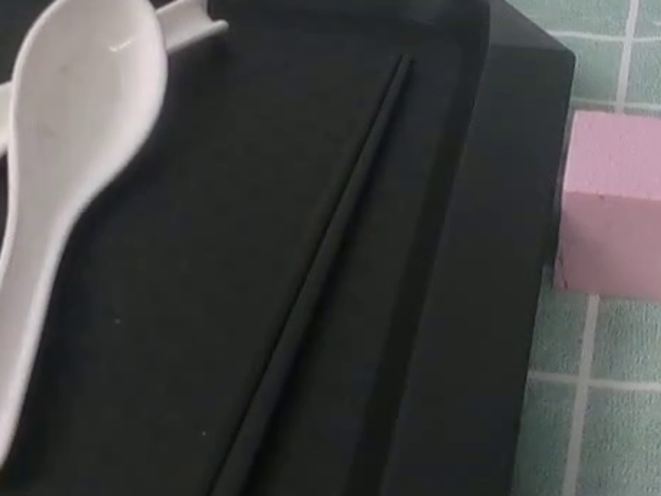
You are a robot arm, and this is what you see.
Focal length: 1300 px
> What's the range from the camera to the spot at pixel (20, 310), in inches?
I'd say 12.7 in.
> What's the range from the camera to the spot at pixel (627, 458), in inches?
I'd say 11.5 in.
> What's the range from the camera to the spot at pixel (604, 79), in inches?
I'd say 16.0 in.
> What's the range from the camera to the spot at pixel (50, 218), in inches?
I'd say 13.6 in.
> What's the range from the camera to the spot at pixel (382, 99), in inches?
I'd say 15.5 in.
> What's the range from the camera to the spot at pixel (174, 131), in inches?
I'd say 15.1 in.
